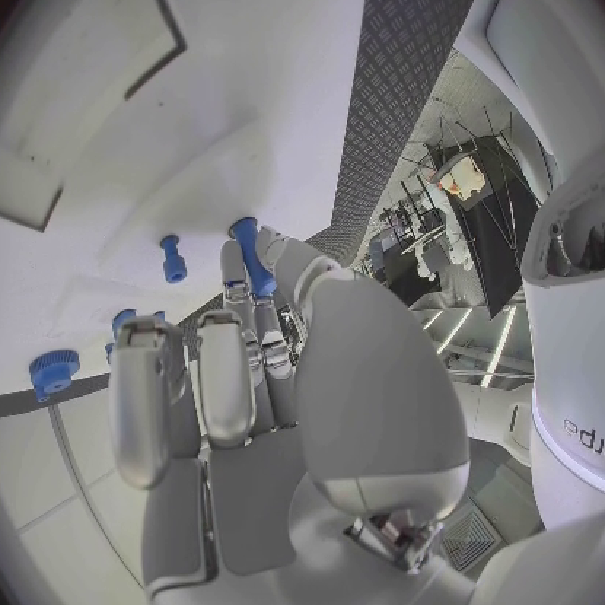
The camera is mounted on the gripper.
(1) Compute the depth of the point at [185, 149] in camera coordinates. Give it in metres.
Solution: 0.064 m
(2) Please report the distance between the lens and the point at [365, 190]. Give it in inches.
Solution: 7.8 in
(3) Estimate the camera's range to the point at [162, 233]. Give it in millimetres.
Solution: 93 mm
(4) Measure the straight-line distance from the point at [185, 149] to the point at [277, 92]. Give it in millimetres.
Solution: 43 mm
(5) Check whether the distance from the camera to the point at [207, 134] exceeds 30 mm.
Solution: yes
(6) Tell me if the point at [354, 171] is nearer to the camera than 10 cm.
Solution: no
